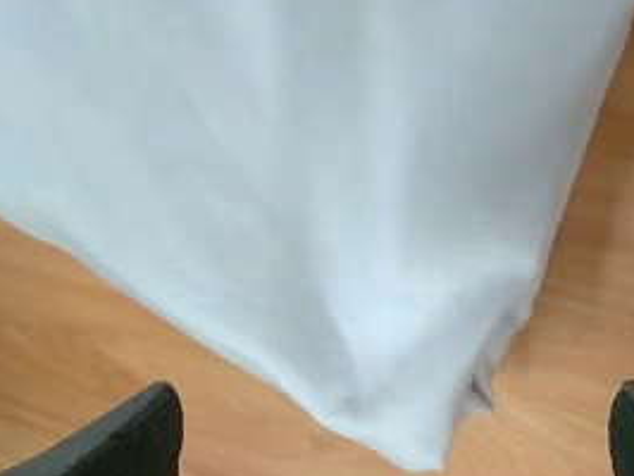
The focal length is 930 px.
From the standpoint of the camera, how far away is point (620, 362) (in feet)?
0.711

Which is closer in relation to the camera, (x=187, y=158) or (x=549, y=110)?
(x=549, y=110)

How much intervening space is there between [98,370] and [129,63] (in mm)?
167

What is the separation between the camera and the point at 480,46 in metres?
0.146

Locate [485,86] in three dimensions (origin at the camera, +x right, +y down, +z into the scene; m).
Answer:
(0.027, -0.024, 0.149)

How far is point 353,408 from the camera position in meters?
0.200

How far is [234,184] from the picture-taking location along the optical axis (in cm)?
19.6

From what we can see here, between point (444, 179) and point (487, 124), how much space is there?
0.015m

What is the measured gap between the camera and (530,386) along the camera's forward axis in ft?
0.773

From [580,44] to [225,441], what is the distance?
0.714ft

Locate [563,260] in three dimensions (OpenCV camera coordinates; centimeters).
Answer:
(5.8, 0.5, 21.2)

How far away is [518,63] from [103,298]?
20.3 centimetres

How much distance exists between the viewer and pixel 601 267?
0.207 meters

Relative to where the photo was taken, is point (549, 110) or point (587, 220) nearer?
point (549, 110)

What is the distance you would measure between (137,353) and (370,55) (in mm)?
184

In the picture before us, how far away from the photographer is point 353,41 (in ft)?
0.536

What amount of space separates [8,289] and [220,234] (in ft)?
0.541

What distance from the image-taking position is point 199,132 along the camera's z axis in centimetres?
19.4

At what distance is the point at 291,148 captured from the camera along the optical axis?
0.607 feet

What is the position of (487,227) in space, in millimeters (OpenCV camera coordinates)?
(31, -2, 163)
